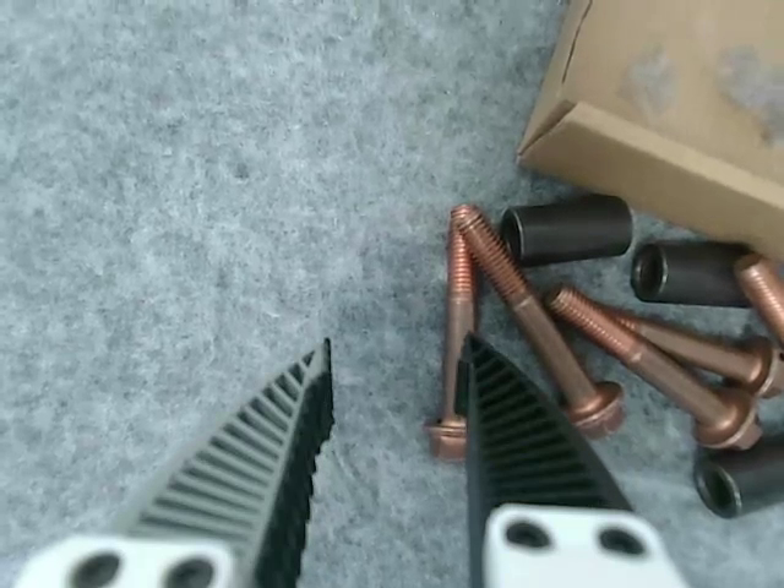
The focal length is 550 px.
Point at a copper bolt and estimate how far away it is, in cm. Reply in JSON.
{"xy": [447, 431], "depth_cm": 15.5}
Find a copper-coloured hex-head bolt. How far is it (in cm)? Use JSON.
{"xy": [594, 404], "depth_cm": 15.7}
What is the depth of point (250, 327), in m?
0.166
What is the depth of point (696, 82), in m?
0.175
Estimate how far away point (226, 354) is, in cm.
16.4
